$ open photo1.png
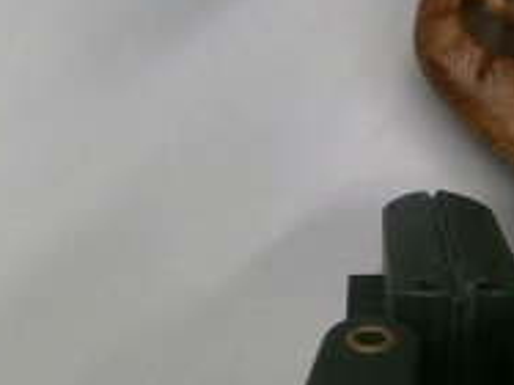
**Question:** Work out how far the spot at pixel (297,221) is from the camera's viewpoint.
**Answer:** 0.117 meters

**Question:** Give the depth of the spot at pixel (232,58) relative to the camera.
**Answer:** 0.134 meters

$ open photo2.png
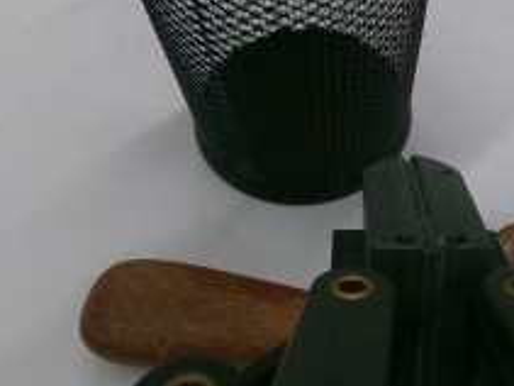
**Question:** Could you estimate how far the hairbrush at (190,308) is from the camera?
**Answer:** 0.156 meters

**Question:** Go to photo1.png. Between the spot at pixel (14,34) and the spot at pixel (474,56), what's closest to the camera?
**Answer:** the spot at pixel (474,56)

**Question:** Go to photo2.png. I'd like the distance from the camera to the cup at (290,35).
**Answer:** 0.124 meters

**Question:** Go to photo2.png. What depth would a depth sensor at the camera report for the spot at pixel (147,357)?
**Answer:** 0.157 meters

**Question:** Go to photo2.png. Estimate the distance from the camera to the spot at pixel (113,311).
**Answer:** 0.160 meters

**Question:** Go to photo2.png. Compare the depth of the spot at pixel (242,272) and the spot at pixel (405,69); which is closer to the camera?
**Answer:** the spot at pixel (405,69)

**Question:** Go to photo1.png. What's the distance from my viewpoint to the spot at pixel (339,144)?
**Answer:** 0.122 meters

